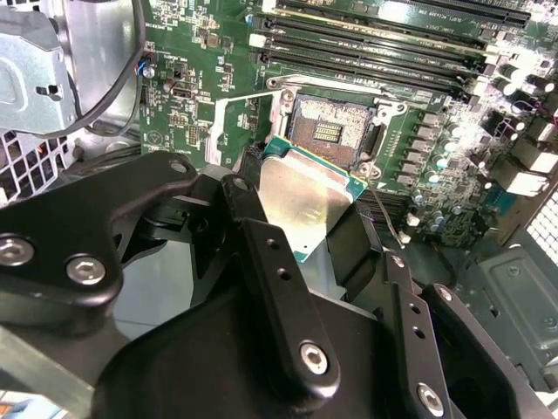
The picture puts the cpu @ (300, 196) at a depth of 15 centimetres.
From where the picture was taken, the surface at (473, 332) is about 10 centimetres away.
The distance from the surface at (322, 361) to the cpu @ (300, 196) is 9 centimetres.
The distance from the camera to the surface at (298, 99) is 25 centimetres.
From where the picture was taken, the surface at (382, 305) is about 10 centimetres away.
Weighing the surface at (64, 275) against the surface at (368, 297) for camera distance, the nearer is the surface at (64, 275).
